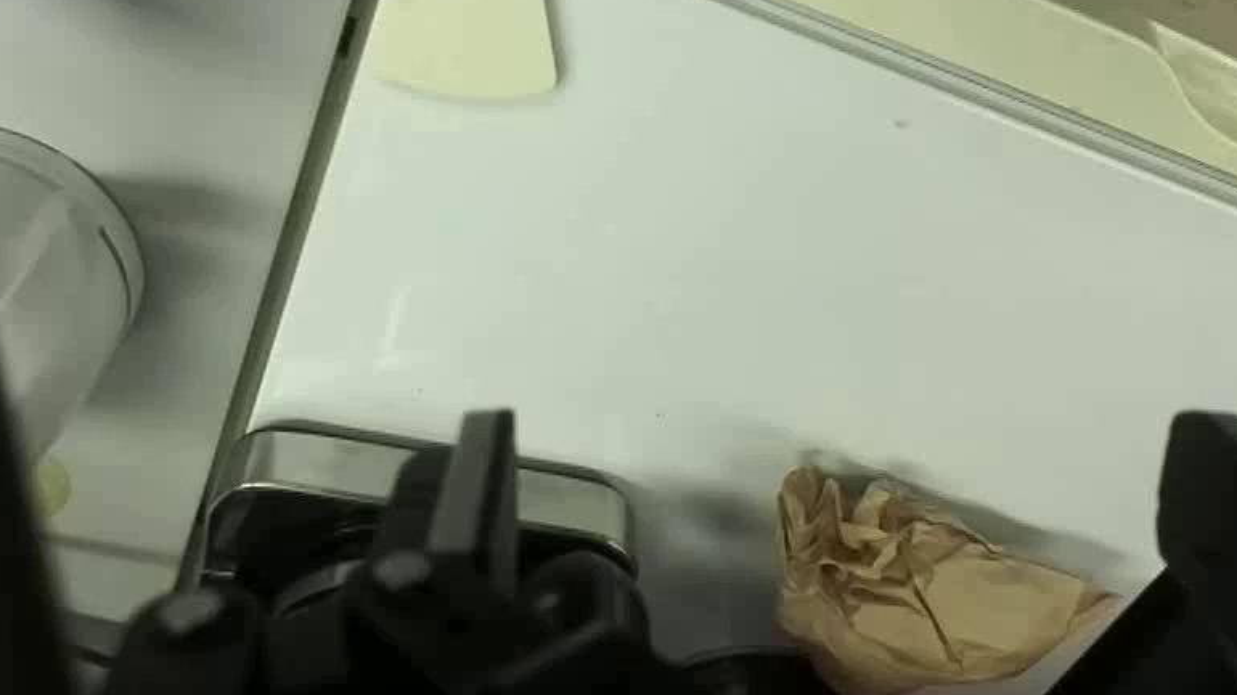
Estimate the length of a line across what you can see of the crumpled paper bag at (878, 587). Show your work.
Physical size ≈ 13.6 cm
Edges: (777, 532), (1030, 669)
Apparent size = √((1030 − 777)² + (669 − 532)²) = 288 px
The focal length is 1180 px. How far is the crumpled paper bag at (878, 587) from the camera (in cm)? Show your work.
Depth = focal length × physical size ÷ apparent size = 1180 × 13.6 ÷ 288 = 55.7 cm
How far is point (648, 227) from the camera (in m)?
0.515
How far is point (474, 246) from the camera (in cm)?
52.2
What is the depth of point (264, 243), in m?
0.704
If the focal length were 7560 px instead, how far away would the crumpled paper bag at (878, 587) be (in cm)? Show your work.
Depth = focal length × physical size ÷ apparent size = 7560 × 13.6 ÷ 288 = 357.0 cm
